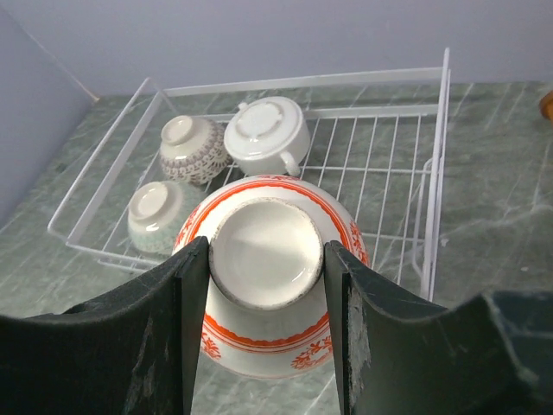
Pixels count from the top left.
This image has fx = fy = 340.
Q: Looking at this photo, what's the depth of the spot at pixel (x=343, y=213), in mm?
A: Approx. 171 millimeters
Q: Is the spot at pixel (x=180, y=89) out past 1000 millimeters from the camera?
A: No
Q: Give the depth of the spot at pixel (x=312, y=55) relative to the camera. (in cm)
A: Approx. 53.0 centimeters
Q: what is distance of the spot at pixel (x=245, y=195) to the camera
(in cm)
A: Approx. 16.6 centimeters
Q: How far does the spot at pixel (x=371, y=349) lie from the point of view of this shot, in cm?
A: Approx. 7.8 centimeters
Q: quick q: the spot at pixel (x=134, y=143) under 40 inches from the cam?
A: Yes
